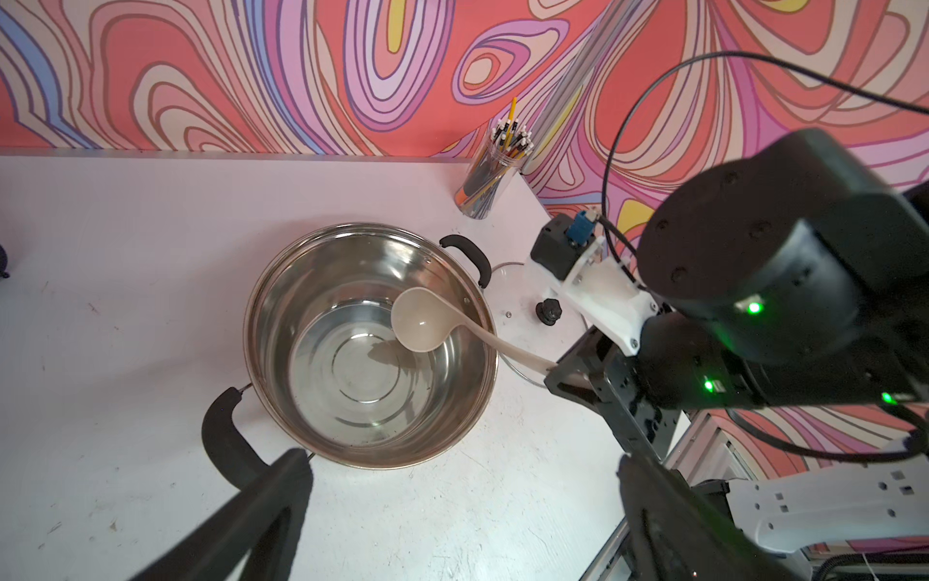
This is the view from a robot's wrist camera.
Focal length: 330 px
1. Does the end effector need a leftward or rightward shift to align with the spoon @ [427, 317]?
left
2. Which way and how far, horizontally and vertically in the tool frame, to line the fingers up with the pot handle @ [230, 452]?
left 16.8 centimeters, then down 11.6 centimeters
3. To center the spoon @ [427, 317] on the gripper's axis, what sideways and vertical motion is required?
left 5.3 centimeters, then down 15.2 centimeters
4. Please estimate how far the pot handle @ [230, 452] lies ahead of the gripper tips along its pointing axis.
about 9.4 centimeters
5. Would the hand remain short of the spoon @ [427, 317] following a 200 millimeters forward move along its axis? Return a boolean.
true
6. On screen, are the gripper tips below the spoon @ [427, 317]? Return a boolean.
true
